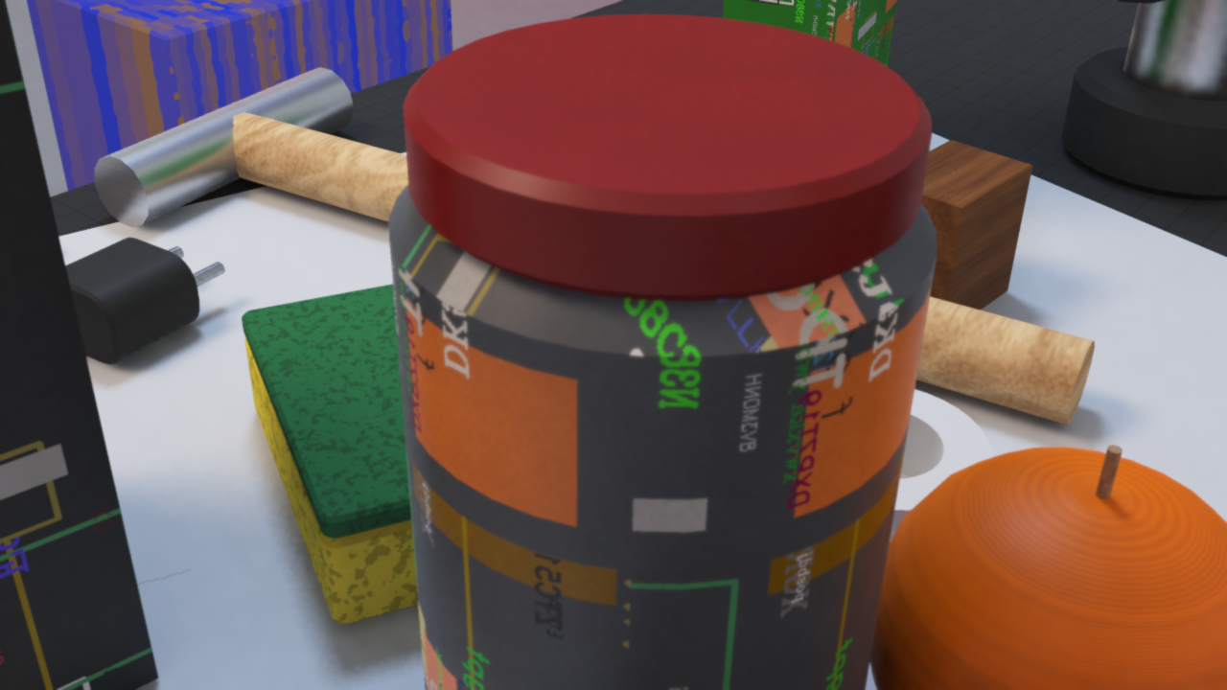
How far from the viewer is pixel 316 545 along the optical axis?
0.974 feet

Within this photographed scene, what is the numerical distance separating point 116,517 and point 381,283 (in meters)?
0.188

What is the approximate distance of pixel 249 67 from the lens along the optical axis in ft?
5.150

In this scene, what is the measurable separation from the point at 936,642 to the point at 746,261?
9.9 centimetres

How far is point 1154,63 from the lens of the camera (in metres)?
0.505

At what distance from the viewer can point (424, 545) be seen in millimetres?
209

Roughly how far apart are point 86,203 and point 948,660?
0.379 m

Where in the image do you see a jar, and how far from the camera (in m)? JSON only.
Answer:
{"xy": [657, 353], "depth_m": 0.164}

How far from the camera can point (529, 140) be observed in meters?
0.172

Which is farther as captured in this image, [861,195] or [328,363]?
[328,363]

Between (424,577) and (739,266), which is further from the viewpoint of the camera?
(424,577)

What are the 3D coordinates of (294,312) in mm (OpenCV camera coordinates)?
(-87, -9, 355)

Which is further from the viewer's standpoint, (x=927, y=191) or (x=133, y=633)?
(x=927, y=191)

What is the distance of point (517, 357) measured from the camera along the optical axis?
0.170m

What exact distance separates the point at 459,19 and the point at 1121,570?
2.626m

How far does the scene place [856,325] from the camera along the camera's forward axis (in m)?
0.171

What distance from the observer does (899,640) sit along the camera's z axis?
9.32 inches

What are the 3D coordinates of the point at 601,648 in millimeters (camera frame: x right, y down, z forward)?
(-2, 44, 191)
